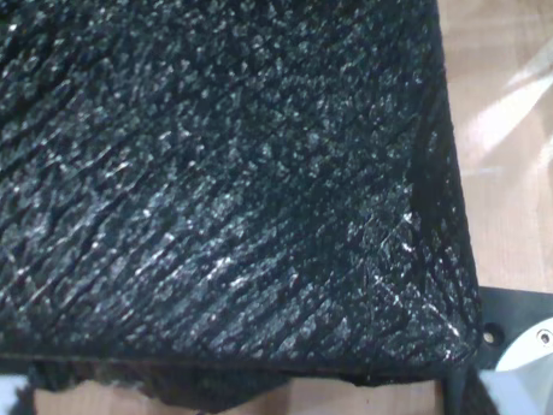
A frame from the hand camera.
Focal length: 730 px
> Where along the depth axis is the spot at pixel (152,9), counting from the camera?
296 mm
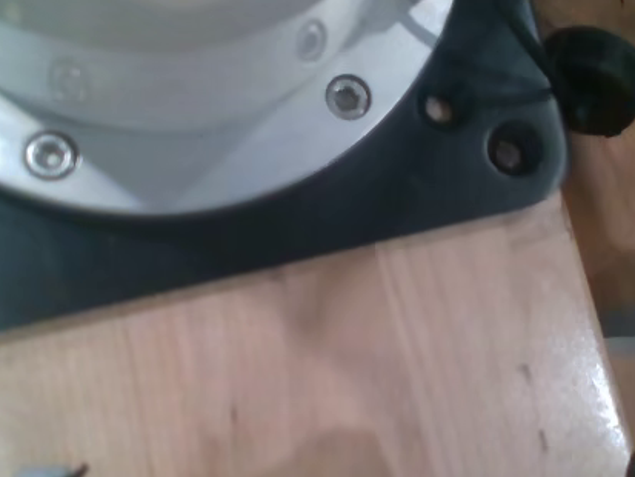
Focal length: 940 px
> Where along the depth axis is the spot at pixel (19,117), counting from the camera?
132 mm
